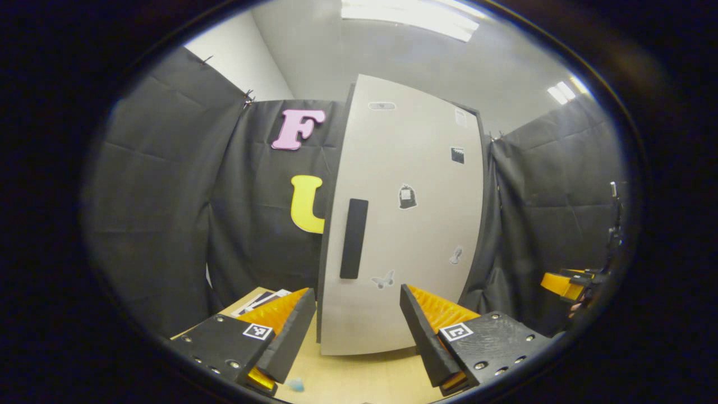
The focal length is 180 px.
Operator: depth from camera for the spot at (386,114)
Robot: Roughly 39.3 cm.
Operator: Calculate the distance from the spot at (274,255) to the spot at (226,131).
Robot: Roughly 100.0 cm.
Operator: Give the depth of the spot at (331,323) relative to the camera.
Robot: Roughly 36.7 cm.
